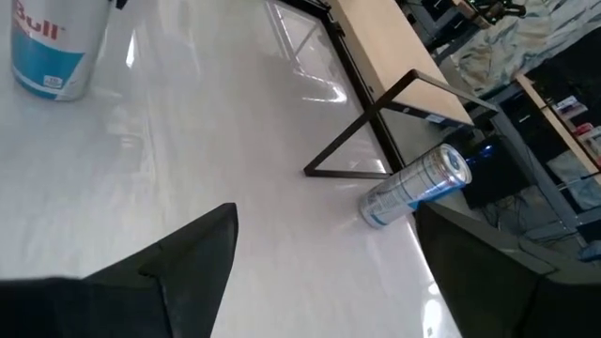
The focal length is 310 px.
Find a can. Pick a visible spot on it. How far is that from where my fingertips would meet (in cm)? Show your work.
Where the fingertips would meet: pixel (329, 219), depth ≈ 10.9 cm
Can: pixel (437, 175), depth ≈ 33.2 cm
Ahead = object depth - fingertip depth = 33.2 - 10.9 = 22.3 cm
Right of the fingertips ≈ 13.9 cm
Down from the fingertips ≈ -1.1 cm
Distance = sqrt(ahead^2 + right^2 + down^2) = sqrt(22.3^2 + 13.9^2 + (-1.1)^2) = 26.3 cm
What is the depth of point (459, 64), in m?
3.97
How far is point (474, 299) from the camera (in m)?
0.08
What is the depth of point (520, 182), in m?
2.40
